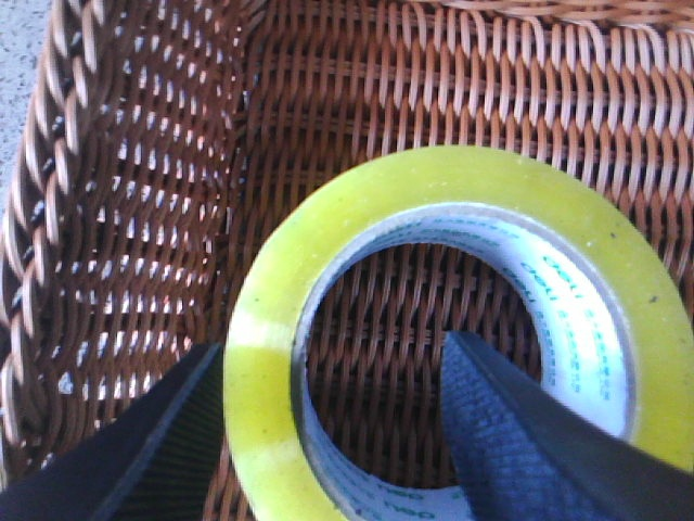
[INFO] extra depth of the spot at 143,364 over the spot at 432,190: 3.1 cm
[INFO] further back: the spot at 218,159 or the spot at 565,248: the spot at 218,159
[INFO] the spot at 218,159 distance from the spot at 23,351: 9.0 cm
